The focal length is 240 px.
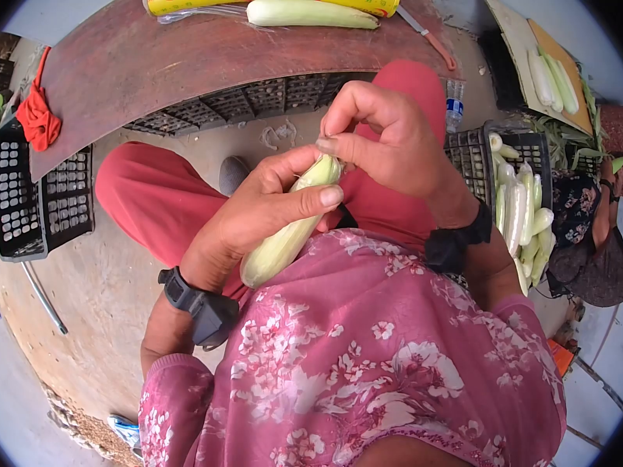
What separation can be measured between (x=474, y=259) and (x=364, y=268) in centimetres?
14.2

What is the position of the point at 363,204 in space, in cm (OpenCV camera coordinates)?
(8.2, -4.7, 37.1)

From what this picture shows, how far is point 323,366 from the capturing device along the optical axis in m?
0.144

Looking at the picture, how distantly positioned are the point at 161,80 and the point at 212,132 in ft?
0.982

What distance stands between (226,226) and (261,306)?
8.2 centimetres

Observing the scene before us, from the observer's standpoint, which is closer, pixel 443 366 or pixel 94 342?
pixel 443 366

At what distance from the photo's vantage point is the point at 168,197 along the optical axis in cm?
26.6

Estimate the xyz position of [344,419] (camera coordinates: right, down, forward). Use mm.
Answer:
(22, 116, 115)

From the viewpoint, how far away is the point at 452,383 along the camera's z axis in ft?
0.373

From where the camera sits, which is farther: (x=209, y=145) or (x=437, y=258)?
(x=209, y=145)

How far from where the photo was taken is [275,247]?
9.17 inches

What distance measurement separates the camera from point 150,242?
26.8 centimetres

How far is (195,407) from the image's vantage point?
0.153 metres

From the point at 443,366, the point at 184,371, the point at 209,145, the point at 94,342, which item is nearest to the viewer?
the point at 443,366

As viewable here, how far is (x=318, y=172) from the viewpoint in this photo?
0.615 feet

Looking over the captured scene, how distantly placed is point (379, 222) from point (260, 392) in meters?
0.286

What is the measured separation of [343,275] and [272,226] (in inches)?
3.51

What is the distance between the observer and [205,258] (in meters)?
0.204

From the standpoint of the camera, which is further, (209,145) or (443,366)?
(209,145)

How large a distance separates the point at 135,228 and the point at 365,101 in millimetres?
297

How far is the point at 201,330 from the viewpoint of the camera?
207mm

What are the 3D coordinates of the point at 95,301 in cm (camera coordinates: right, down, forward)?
(-87.2, 27.1, 64.2)

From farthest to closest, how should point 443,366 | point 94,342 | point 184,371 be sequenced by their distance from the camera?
point 94,342, point 184,371, point 443,366
